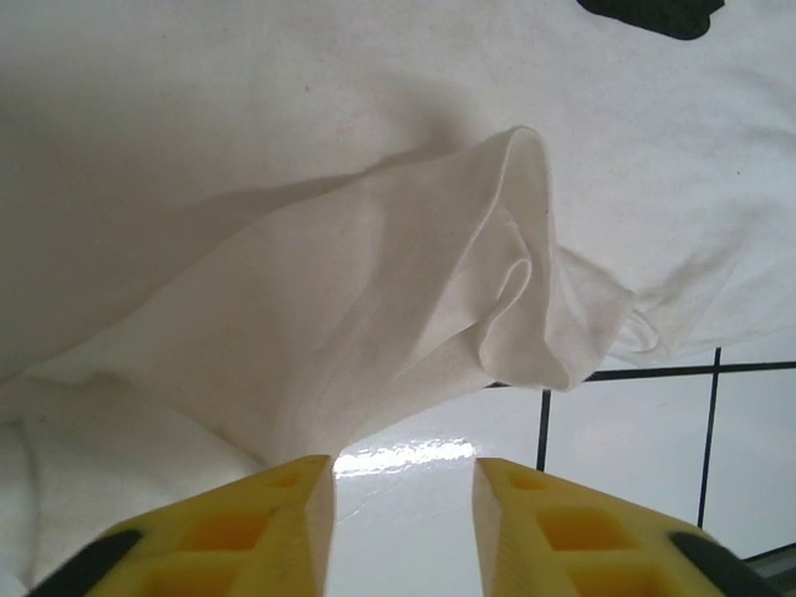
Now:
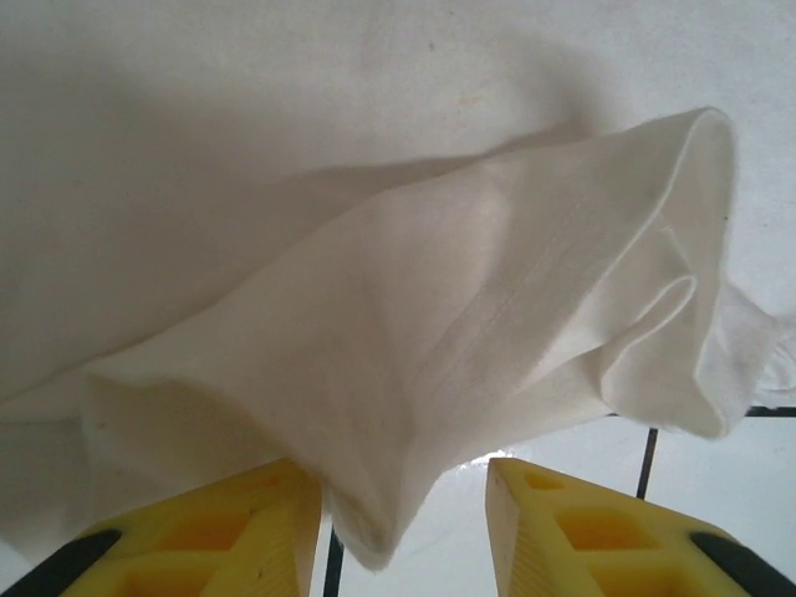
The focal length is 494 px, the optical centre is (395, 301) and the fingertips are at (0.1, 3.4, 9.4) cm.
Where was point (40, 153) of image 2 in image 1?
out of view
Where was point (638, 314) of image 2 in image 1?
[496, 294]
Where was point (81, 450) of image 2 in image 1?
[25, 449]
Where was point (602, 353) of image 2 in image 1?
[478, 331]
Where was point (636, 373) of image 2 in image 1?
[509, 345]
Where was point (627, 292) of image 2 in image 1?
[488, 278]
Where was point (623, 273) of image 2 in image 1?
[484, 262]
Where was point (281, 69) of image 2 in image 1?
[180, 114]
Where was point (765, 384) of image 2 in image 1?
[629, 347]
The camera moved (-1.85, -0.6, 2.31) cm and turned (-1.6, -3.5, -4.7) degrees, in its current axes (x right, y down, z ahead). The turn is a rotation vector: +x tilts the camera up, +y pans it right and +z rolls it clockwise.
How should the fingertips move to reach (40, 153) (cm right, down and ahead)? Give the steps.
Match in image 1: out of view, so can't triangulate
Estimated depth: about 8.8 cm
Right of the camera = (x - centre x) * depth / focal length = (40 - 395) * 8.8 / 494 = -6.3 cm
Down from the camera = (y - centre y) * depth / focal length = (153 - 301) * 8.8 / 494 = -2.6 cm
From the fingertips = (right, down, depth) - fingertips = (-6.3, -2.6, 8.8) - (0.1, 3.4, 9.4) = (-6.4, -6.0, -0.6) cm
Between the fingers? no
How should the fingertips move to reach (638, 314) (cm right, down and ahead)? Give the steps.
Match in image 1: (496, 294)
Lens distortion: small
Without the rotation = (496, 294) rotated by (1.6, 3.5, 4.7) degrees = (529, 290)
Disparity in x = 529 - 638 = -109 px
Pixels from centre = 529 - 395 = 134 px
Depth = (focal length * move right - pixels from centre * move ahead) / disparity = (494 * (-1.85) - 134 * 2.31) / (-109) = (-913.9 - 309.54) / (-109) = -1223.44 / (-109) = 11.2 cm
Right of the camera = (x - centre x) * depth / focal length = (638 - 395) * 11.2 / 494 = 5.5 cm
Down from the camera = (y - centre y) * depth / focal length = (314 - 301) * 11.2 / 494 = 0.3 cm
From the fingertips = (right, down, depth) - fingertips = (5.5, 0.3, 11.2) - (0.1, 3.4, 9.4) = (5.4, -3.1, 1.8) cm
Between the fingers? no
